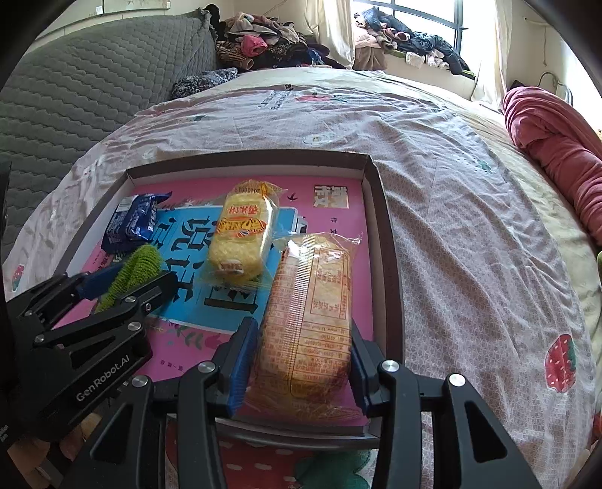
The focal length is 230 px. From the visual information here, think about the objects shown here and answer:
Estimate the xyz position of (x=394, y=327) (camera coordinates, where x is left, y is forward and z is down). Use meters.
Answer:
(-0.049, 0.109, 0.033)

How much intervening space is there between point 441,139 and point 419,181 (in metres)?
0.18

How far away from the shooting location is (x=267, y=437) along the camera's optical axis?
3.15 inches

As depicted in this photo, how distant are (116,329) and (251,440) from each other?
7.8 centimetres

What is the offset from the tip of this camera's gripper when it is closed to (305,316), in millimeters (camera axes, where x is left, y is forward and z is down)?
(-2, -33, -14)

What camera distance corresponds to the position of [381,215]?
0.16 m

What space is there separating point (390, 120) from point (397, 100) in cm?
20.7

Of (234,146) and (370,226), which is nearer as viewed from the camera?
(370,226)

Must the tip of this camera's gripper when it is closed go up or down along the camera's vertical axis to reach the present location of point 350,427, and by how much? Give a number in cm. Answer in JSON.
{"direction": "down", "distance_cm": 5.1}

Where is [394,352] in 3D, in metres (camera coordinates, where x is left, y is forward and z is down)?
(-0.047, 0.102, 0.044)

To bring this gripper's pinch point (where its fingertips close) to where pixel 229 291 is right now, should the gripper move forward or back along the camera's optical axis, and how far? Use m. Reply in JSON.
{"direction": "forward", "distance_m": 0.023}

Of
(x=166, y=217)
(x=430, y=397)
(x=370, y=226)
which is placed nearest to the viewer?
(x=430, y=397)

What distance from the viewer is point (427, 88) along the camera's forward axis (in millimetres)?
750

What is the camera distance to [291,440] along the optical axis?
0.08m

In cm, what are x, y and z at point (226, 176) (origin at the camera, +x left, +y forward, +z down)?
(7.9, 23.1, -9.4)

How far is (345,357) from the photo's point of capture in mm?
88

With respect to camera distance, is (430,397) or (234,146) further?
(234,146)

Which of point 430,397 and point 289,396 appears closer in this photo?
point 430,397

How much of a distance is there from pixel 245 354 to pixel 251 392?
2.3 centimetres

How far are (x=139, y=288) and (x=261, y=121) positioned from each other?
313mm

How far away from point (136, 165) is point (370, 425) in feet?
1.42

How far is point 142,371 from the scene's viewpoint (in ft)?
0.39

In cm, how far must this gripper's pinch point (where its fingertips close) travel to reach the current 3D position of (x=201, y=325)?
6.6

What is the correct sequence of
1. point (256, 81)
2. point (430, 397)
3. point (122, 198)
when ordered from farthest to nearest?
point (256, 81) > point (122, 198) > point (430, 397)

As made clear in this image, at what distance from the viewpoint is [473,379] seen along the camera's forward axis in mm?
103

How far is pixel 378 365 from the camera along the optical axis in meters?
0.08

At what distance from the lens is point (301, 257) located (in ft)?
0.38
